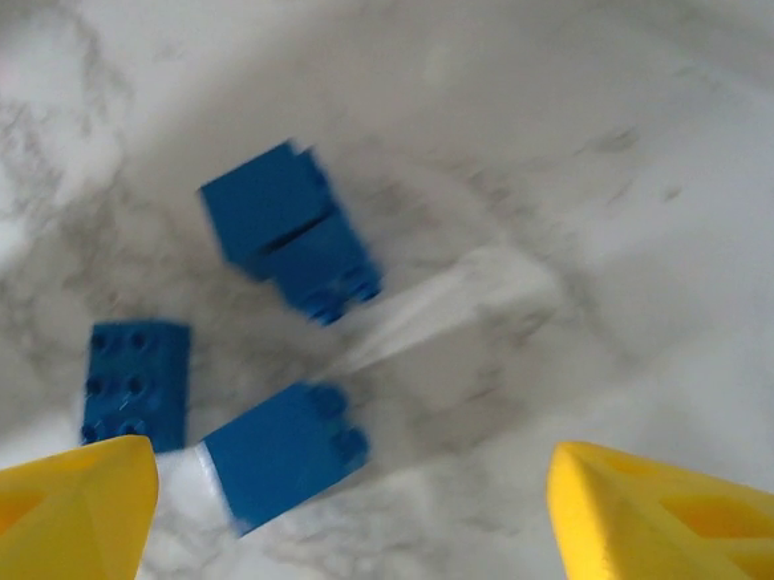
Going by the image alone, is the blue lego at pixel (283, 227) on the right or the left of the small blue plastic brick at pixel (134, 388)? Return JSON. Answer: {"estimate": "right"}
With this view, which vertical direction should the gripper go to avoid bumping into the blue lego at pixel (283, 227)? Return JSON. Answer: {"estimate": "down"}
Which way, up or down in the image, would the small blue plastic brick at pixel (134, 388) have to slide to end up at the blue lego at pixel (283, 227)? Return JSON. Answer: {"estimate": "up"}
